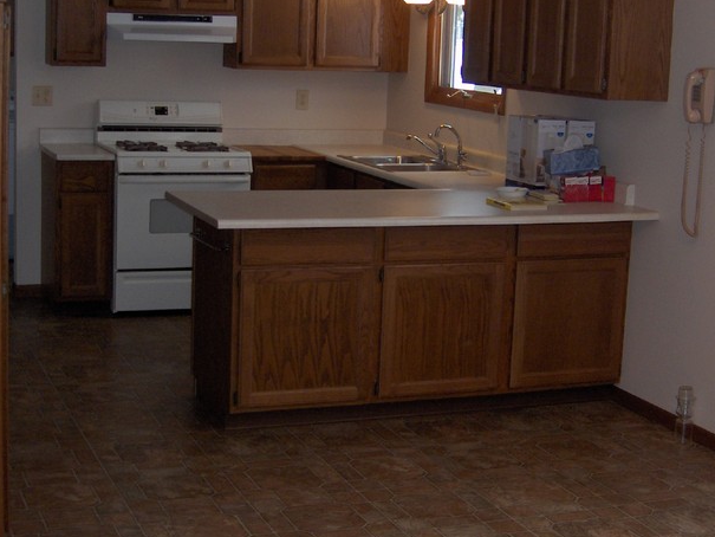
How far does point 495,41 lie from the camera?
17.7ft

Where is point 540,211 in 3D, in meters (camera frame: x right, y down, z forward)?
(0.73, -0.23, 4.88)

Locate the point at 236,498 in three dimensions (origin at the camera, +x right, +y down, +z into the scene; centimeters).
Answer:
(-39, 74, 398)

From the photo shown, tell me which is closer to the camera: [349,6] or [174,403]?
[174,403]

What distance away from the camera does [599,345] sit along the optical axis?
513cm

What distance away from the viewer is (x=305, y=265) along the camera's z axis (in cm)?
459

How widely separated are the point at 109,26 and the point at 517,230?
9.19 ft

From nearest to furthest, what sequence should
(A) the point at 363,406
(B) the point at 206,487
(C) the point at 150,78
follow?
1. (B) the point at 206,487
2. (A) the point at 363,406
3. (C) the point at 150,78

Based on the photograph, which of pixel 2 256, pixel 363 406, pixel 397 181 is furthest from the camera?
pixel 397 181

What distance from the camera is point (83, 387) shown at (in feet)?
16.8

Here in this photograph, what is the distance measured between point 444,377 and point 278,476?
38.0 inches

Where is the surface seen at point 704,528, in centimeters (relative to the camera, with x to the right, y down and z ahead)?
(110, 82, 388)

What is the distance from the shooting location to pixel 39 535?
11.9 feet

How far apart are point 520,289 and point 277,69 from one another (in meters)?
2.50

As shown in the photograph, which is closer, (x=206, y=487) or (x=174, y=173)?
(x=206, y=487)

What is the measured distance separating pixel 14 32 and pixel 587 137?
3.23 meters

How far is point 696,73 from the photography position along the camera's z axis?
4.57 metres

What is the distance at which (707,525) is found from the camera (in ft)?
12.8

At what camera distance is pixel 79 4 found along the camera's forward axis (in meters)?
6.38

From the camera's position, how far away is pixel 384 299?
472cm

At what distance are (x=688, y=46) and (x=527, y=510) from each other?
192cm

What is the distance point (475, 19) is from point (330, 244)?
1.54 m
